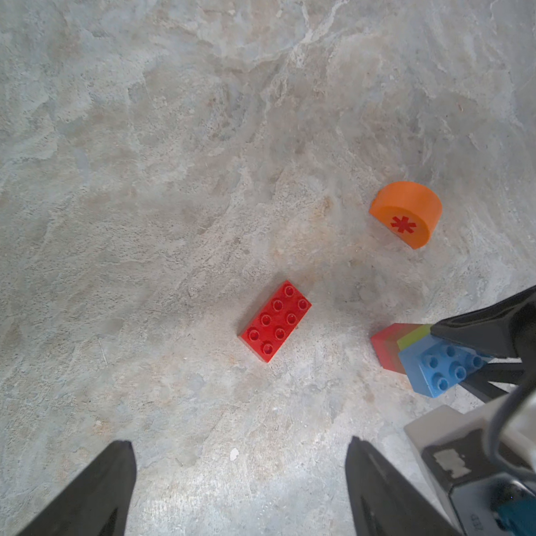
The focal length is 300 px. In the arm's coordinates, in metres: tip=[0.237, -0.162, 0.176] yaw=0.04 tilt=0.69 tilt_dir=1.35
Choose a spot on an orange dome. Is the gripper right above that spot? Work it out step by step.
Orange dome: at (404, 213)
Going straight down, the gripper lands at: (203, 384)
Offset right in the picture ~ 0.184 m
Offset up in the picture ~ 0.145 m
Picture right, in the arm's axes = (cos(yaw), sin(yaw)) = (cos(0.04), sin(0.04)) = (0.999, 0.040)
Picture up, in the arm's axes = (-sin(yaw), cos(yaw)) = (-0.040, 0.999)
Move = offset right * picture right + offset up * picture up = 0.184 * (0.999, 0.040) + 0.145 * (-0.040, 0.999) = (0.178, 0.152) m
New position = tip + move = (0.237, -0.162) + (0.178, 0.152) = (0.415, -0.010) m
Distance to move = sqrt(0.178**2 + 0.152**2) = 0.234 m
Lined up (within 0.02 m)? 0.234 >= 0.02, so no
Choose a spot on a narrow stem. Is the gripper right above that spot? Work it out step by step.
Narrow stem: at (398, 345)
Going straight down, the gripper lands at: (203, 384)
Offset right in the picture ~ 0.153 m
Offset up in the picture ~ 0.030 m
Picture right, in the arm's axes = (cos(yaw), sin(yaw)) = (cos(0.04), sin(0.04)) = (0.999, 0.040)
Picture up, in the arm's axes = (-sin(yaw), cos(yaw)) = (-0.040, 0.999)
Move = offset right * picture right + offset up * picture up = 0.153 * (0.999, 0.040) + 0.030 * (-0.040, 0.999) = (0.152, 0.036) m
New position = tip + move = (0.237, -0.162) + (0.152, 0.036) = (0.389, -0.126) m
Distance to move = sqrt(0.152**2 + 0.036**2) = 0.156 m
Lined up (within 0.02 m)? 0.156 >= 0.02, so no
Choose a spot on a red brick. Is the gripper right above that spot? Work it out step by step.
Red brick: at (277, 320)
Going straight down, the gripper lands at: (203, 384)
Offset right in the picture ~ 0.060 m
Offset up in the picture ~ 0.049 m
Picture right, in the arm's axes = (cos(yaw), sin(yaw)) = (cos(0.04), sin(0.04)) = (0.999, 0.040)
Picture up, in the arm's axes = (-sin(yaw), cos(yaw)) = (-0.040, 0.999)
Move = offset right * picture right + offset up * picture up = 0.060 * (0.999, 0.040) + 0.049 * (-0.040, 0.999) = (0.058, 0.051) m
New position = tip + move = (0.237, -0.162) + (0.058, 0.051) = (0.295, -0.111) m
Distance to move = sqrt(0.058**2 + 0.051**2) = 0.077 m
Lined up (within 0.02 m)? 0.077 >= 0.02, so no
